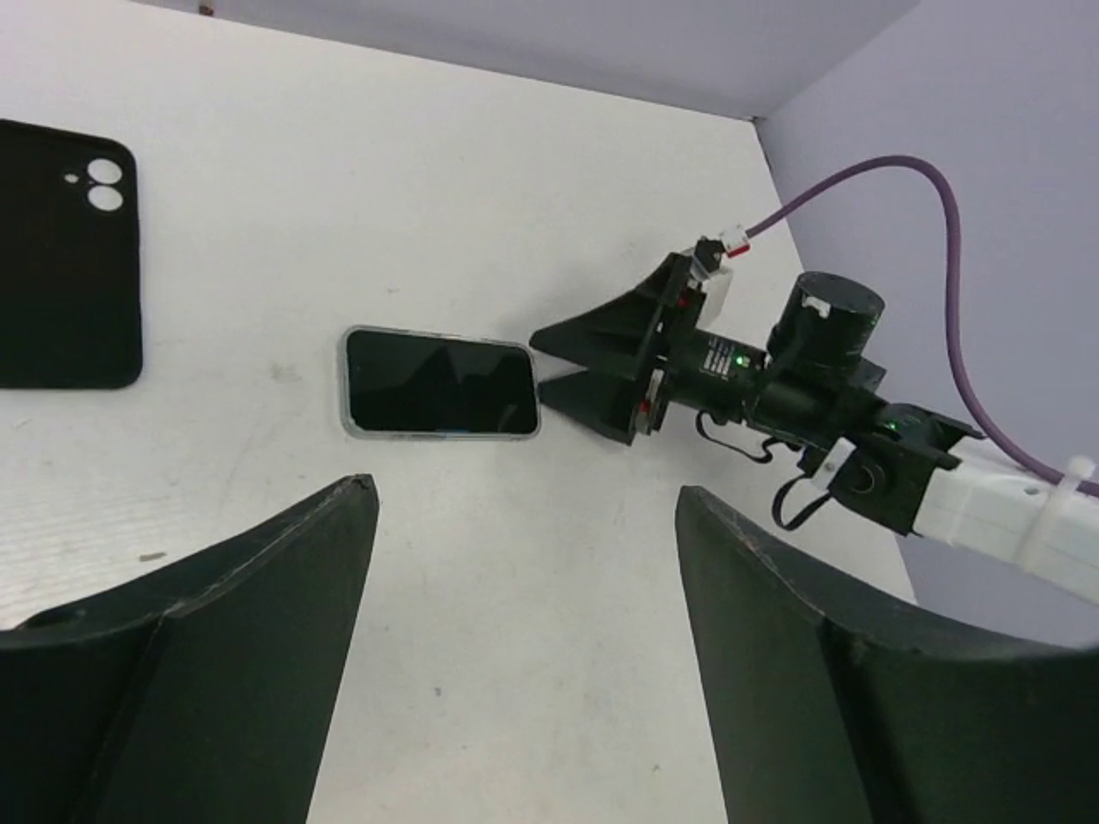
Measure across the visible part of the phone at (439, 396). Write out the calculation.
Physical size: about 7.6 cm
Opposite edges: (438, 436), (442, 335)
Apparent size = sqrt((442 - 438)^2 + (436 - 335)^2) = 101 px
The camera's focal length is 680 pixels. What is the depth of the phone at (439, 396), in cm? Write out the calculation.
Depth = focal length * physical size / apparent size = 680 * 7.6 / 101 = 51.2 cm
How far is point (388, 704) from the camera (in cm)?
40.6
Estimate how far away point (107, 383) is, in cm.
36.5
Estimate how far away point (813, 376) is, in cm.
43.6
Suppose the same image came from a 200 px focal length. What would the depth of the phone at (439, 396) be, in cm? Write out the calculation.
Depth = focal length * physical size / apparent size = 200 * 7.6 / 101 = 15.0 cm
